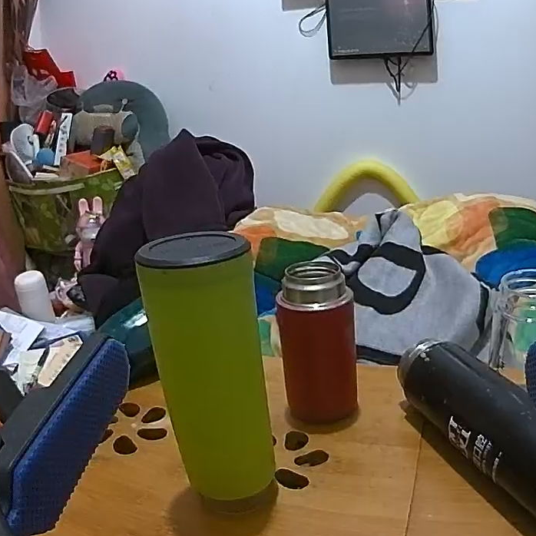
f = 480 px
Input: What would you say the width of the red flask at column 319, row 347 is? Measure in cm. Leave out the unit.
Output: 5.8
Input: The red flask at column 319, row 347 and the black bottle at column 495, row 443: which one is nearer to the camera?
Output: black bottle
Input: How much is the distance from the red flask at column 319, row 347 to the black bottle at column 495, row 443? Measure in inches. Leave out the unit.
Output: 5.9
